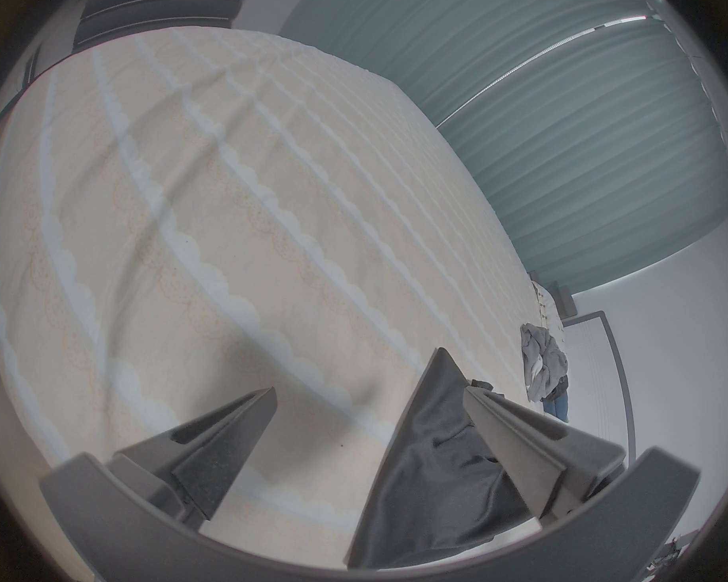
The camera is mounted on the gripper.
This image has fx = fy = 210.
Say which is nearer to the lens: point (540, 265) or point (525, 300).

point (525, 300)

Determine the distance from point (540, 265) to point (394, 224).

174.4 cm

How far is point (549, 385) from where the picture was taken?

40.8 cm

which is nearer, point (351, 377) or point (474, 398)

point (474, 398)

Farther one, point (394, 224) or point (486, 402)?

point (394, 224)

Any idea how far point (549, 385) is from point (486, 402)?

60.6 cm

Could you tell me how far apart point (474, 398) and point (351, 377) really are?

9.2 cm

